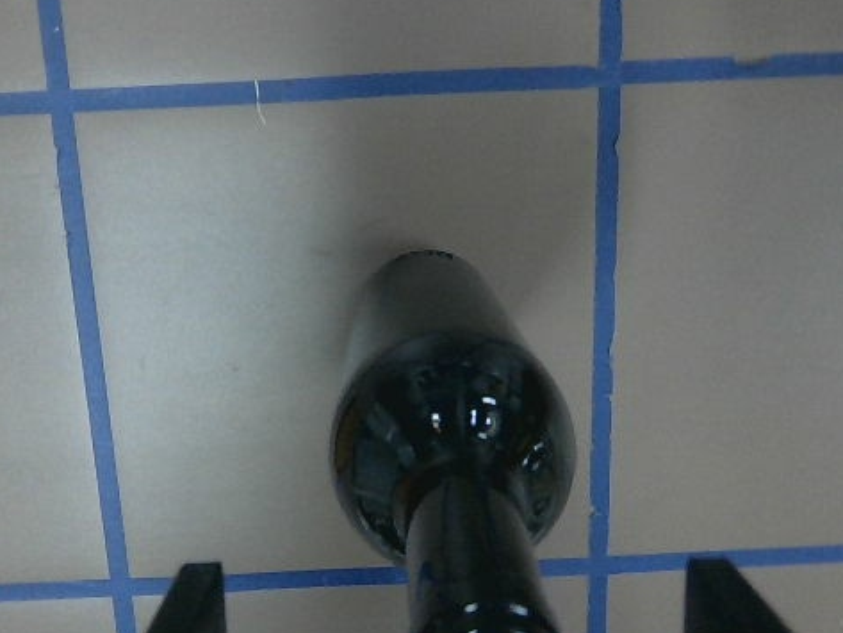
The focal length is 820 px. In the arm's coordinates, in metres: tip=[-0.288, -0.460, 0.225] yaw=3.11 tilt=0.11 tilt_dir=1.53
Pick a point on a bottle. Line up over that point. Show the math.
Bottle: pixel (455, 448)
Spot straight below the gripper: (450, 585)
Offset right in the picture: about 0.006 m
Offset up in the picture: about 0.006 m
Picture right, in the arm's axes = (cos(yaw), sin(yaw)) = (cos(3.11), sin(3.11)) = (-1.000, 0.032)
Picture up, in the arm's axes = (-sin(yaw), cos(yaw)) = (-0.032, -1.000)
Move = offset right * picture right + offset up * picture up = 0.006 * (-1.000, 0.032) + 0.006 * (-0.032, -1.000) = (-0.006, -0.006) m
Target = tip + move = (-0.288, -0.460) + (-0.006, -0.006) = (-0.294, -0.466) m
Length of the move = sqrt((-0.006)^2 + (-0.006)^2) = 0.008 m
Lined up already (within 0.02 m)? 0.008 < 0.02, so yes
